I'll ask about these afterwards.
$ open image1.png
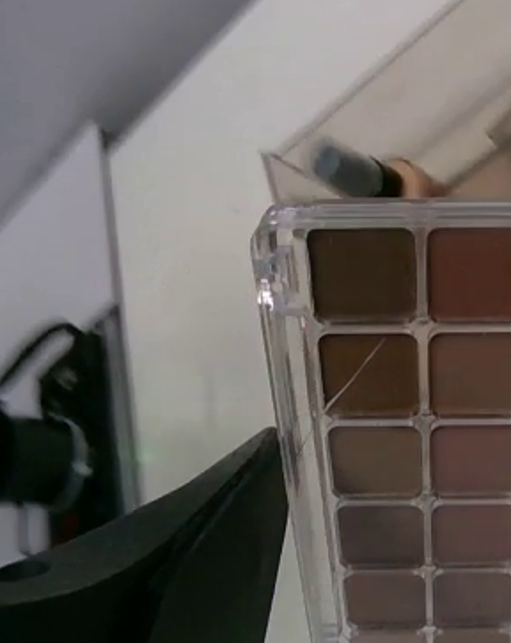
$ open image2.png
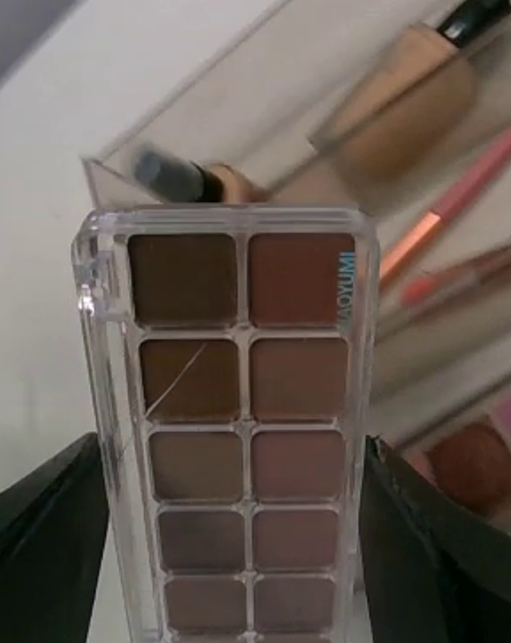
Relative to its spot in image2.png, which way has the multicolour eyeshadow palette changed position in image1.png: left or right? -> Right
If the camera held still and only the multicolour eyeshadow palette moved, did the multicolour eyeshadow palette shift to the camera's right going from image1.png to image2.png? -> No
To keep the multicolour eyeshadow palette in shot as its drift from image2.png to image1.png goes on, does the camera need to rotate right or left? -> Right
